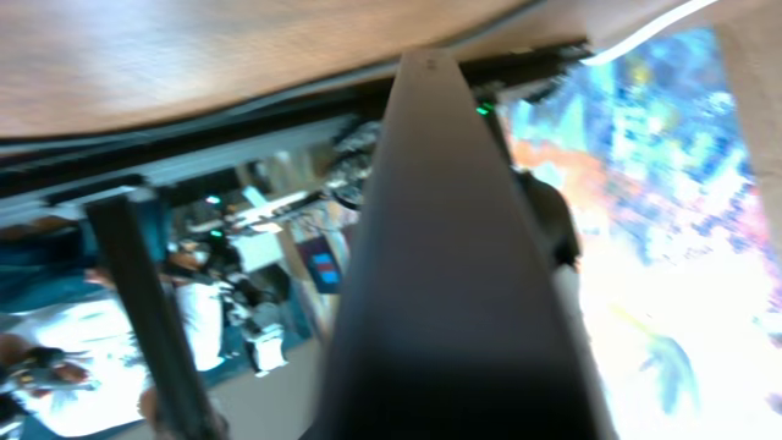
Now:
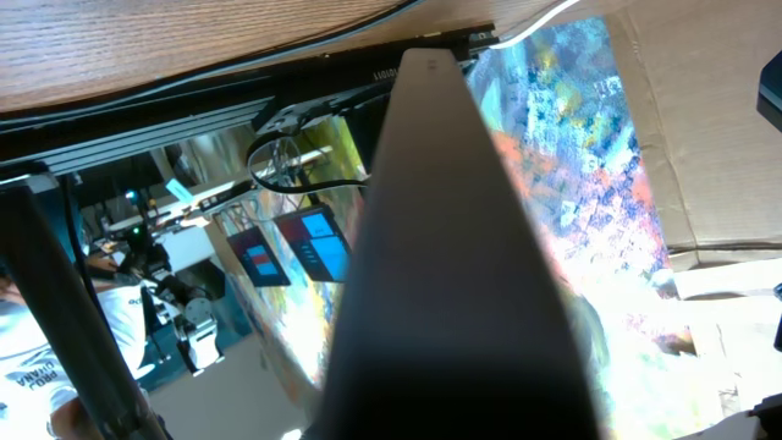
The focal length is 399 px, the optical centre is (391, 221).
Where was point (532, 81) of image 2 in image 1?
[622, 98]
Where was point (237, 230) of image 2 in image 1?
[305, 237]
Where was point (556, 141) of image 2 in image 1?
[646, 163]
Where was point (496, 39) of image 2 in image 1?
[587, 53]
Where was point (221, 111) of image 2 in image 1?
[304, 127]
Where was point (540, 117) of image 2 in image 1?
[629, 137]
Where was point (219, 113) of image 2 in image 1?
[301, 128]
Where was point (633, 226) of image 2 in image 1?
[741, 263]
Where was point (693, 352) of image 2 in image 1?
out of view
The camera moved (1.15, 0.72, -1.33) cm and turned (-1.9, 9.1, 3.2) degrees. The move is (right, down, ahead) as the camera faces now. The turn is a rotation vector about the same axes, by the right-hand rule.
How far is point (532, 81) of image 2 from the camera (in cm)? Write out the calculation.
Same point in image 1: (622, 98)
Lens distortion: small
Corrected for the turn = (622, 98) rotated by (1.9, -9.1, -3.2) degrees = (539, 83)
Parallax in x = 539 - 532 = 7 px, too small to triangulate
Depth ≈ 83.3 cm
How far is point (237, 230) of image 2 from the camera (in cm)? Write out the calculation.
Same point in image 1: (305, 237)
Lens distortion: small
Corrected for the turn = (305, 237) rotated by (1.9, -9.1, -3.2) degrees = (237, 231)
Parallax in y = 231 - 230 = 1 px, too small to triangulate
Depth ≈ 252.3 cm
